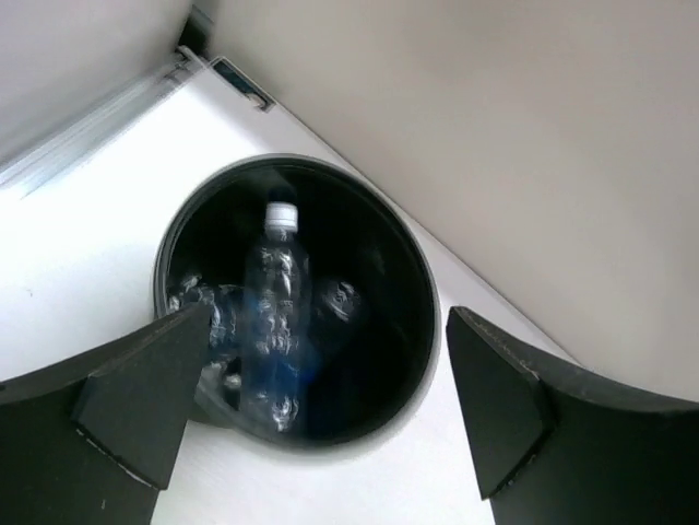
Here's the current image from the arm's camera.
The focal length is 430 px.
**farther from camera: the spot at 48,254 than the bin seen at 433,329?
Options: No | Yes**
Yes

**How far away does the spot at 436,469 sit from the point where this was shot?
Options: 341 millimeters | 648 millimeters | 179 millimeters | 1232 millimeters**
648 millimeters

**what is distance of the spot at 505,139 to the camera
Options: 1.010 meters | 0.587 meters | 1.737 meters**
0.587 meters

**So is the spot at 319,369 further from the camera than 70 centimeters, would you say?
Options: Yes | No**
No

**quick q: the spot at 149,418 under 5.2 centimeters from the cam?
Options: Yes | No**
No

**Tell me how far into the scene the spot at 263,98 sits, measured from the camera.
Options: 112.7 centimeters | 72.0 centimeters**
72.0 centimeters

